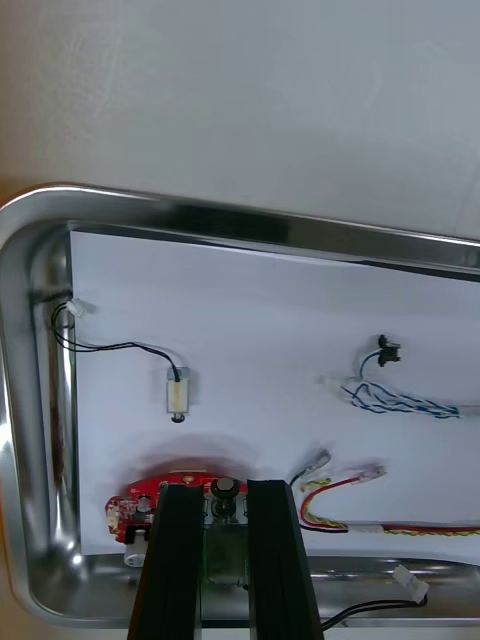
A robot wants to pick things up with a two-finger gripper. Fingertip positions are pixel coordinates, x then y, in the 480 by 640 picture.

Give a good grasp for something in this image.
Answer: [[140, 382], [208, 360]]

